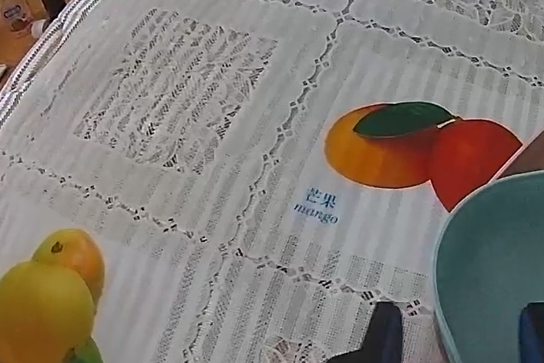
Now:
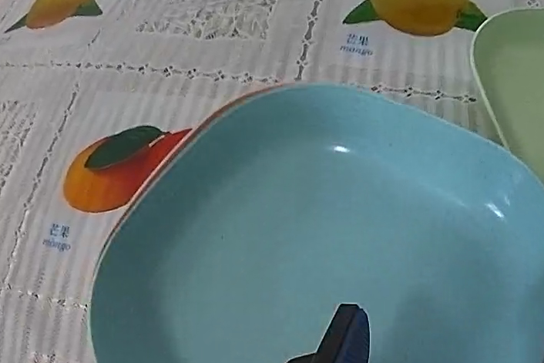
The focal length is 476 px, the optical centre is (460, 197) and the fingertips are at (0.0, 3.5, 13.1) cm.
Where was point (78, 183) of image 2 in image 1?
[346, 147]
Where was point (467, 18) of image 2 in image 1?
out of view
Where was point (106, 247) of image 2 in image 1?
[440, 237]
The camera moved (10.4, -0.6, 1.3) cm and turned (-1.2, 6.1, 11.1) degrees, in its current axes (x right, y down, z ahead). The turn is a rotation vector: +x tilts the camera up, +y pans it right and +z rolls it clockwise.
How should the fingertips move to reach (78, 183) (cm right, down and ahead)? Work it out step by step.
Match in image 1: (346, 147)
Lens distortion: too large to triangulate
Depth by eye ≈ 16.2 cm
Right of the camera ≈ -17.1 cm
Down from the camera ≈ -0.7 cm
Offset = (right, down, depth) - fingertips = (-17.1, -0.7, 16.2) - (0.0, 3.5, 13.1) = (-17.1, -4.2, 3.1) cm
Would the fingertips close on that exact spot? no
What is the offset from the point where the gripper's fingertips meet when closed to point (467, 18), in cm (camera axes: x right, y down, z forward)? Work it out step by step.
Match in image 1: out of view, so can't triangulate
Depth by eye ≈ 25.3 cm
Right of the camera ≈ 0.4 cm
Down from the camera ≈ -10.1 cm
Offset = (right, down, depth) - fingertips = (0.4, -10.1, 25.3) - (0.0, 3.5, 13.1) = (0.4, -13.6, 12.2) cm
Would the fingertips close on that exact spot? no
